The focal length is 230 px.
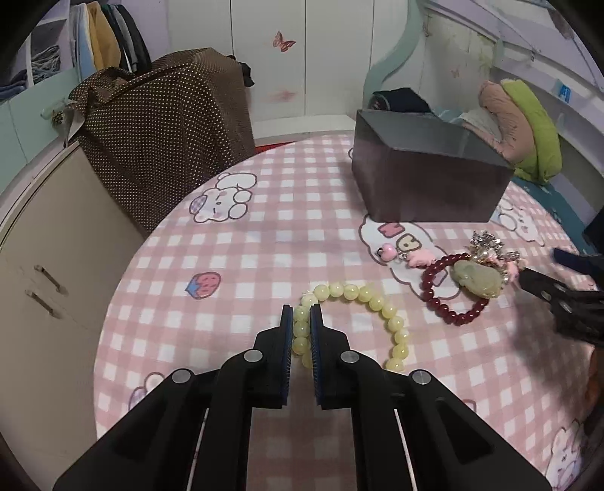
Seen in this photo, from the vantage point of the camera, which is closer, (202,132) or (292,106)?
(202,132)

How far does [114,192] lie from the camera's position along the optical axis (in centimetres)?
62.7

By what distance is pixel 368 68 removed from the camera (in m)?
1.084

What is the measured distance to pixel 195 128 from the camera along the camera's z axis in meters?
0.528

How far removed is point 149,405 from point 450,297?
17.8 cm

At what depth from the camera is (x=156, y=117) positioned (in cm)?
48.3

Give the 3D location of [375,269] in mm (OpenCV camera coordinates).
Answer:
(51, 11, 160)

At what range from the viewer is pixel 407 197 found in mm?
170

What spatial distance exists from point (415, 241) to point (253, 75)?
1.373 meters

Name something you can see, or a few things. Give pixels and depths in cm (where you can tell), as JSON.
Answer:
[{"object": "dark red bead bracelet", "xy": [449, 298]}, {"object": "pink checked tablecloth", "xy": [245, 264], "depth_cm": 16.5}, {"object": "pale green stone pendant", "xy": [478, 278], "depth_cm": 13.8}, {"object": "pale yellow bead bracelet", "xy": [372, 302]}, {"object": "grey open box", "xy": [423, 170], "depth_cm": 14.9}]

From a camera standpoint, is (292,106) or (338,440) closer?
(338,440)

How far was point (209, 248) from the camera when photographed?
0.579 feet

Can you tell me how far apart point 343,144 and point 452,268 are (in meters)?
0.213

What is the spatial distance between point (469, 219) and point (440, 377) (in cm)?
15.7

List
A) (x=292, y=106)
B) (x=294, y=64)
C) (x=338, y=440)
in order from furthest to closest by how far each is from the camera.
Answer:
(x=292, y=106)
(x=294, y=64)
(x=338, y=440)

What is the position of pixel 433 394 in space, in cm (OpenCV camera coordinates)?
(3.9, 4.2, 5.2)

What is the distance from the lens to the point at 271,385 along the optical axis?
2.55 inches

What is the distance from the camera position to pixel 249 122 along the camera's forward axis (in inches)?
36.20
